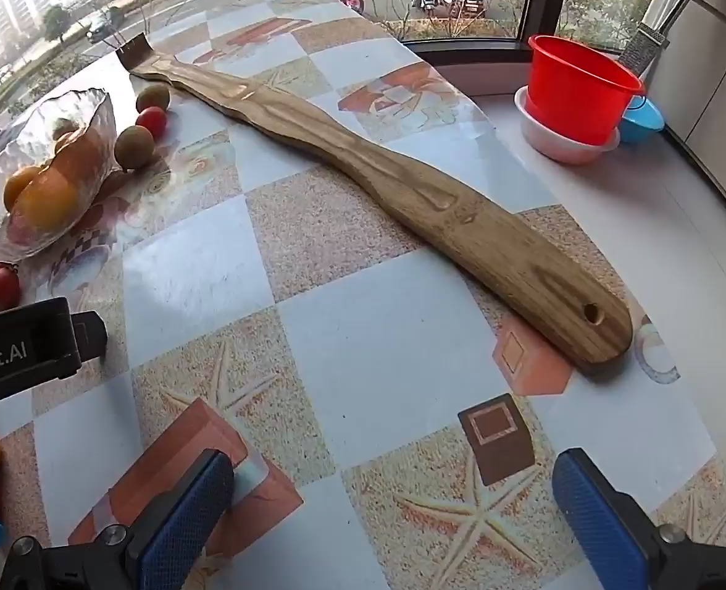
Is the separation between point [207, 291] and the camera under 7 in? Answer in JSON. -> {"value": true}
Please compute the straight-line distance between point [518, 316] and point [647, 296]. In inches, please. Answer in JSON. -> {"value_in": 35.1}
Which is the far one, point [647, 296] or point [299, 515]? Answer in JSON. -> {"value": "point [647, 296]"}
